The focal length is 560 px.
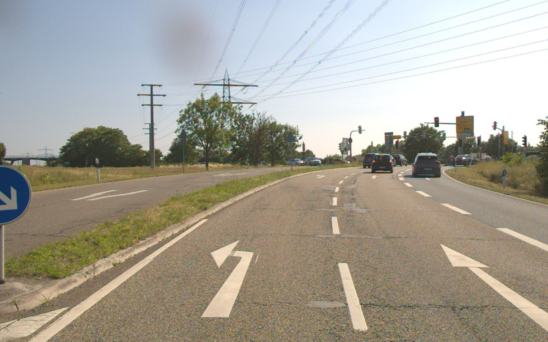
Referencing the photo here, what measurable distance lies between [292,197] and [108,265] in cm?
1239

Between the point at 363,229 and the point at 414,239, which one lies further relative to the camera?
the point at 363,229

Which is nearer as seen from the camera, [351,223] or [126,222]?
[126,222]

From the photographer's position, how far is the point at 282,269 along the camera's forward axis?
24.6ft

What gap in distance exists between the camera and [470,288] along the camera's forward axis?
6412 mm

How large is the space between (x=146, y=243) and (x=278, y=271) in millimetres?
2780

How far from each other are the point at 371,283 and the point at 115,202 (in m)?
12.5

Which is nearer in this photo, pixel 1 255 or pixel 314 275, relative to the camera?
pixel 314 275

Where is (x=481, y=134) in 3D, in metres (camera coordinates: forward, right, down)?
(75.08, 28.24, -4.76)

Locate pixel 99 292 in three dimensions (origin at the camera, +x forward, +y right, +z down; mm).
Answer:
(6279, -1941, 1290)

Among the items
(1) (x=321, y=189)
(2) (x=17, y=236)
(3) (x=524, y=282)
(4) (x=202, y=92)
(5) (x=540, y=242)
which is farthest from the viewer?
(4) (x=202, y=92)

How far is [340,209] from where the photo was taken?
15.5 metres

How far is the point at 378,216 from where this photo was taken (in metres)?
14.0

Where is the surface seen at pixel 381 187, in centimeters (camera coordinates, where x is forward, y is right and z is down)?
(2476, 478, 72)

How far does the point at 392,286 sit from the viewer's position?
260 inches

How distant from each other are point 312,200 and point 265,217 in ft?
16.8

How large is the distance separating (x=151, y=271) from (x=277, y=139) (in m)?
63.2

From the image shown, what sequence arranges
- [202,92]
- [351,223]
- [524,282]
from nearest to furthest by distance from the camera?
1. [524,282]
2. [351,223]
3. [202,92]

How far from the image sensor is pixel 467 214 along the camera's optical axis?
14410 mm

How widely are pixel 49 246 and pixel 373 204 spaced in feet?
33.8

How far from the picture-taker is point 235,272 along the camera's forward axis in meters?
7.24

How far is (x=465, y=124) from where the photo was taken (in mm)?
76089

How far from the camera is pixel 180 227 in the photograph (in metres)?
11.3
